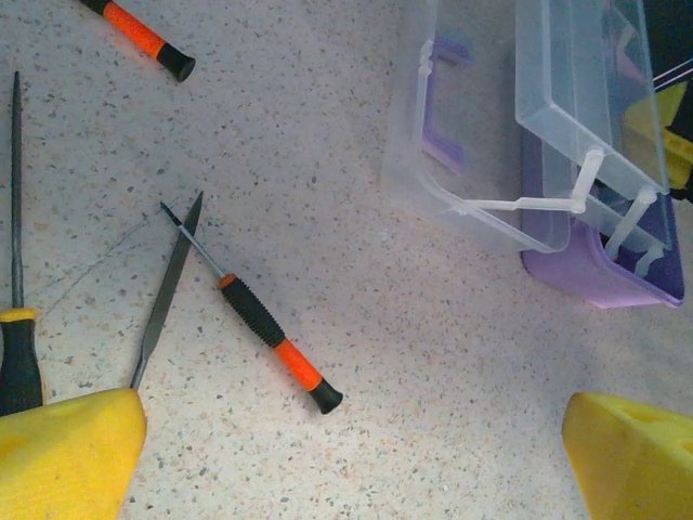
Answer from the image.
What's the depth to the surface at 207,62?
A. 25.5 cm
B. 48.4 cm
A.
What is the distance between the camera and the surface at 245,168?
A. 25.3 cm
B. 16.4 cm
A.
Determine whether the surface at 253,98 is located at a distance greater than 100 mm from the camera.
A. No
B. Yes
B.
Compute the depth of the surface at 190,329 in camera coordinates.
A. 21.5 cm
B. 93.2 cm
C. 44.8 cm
A.
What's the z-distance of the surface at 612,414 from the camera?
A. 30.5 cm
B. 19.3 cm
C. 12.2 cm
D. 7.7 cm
D.
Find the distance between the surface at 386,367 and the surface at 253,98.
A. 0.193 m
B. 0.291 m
A.
